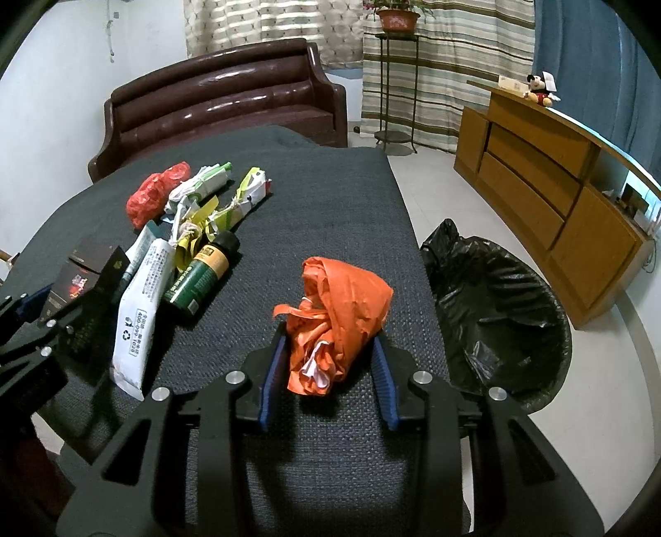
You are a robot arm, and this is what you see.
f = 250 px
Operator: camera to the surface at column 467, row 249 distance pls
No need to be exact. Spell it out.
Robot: Twelve inches.
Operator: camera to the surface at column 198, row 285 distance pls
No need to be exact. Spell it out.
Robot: Five inches.
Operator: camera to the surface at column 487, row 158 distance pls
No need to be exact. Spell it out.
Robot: Forty-three inches.
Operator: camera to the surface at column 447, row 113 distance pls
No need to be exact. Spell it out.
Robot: Fifty-eight inches.
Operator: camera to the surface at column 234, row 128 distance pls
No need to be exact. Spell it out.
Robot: Fifty-four inches.
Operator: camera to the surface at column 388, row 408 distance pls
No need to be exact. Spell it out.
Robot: Three inches.
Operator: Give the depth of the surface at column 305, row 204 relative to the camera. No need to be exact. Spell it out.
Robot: Eight inches.
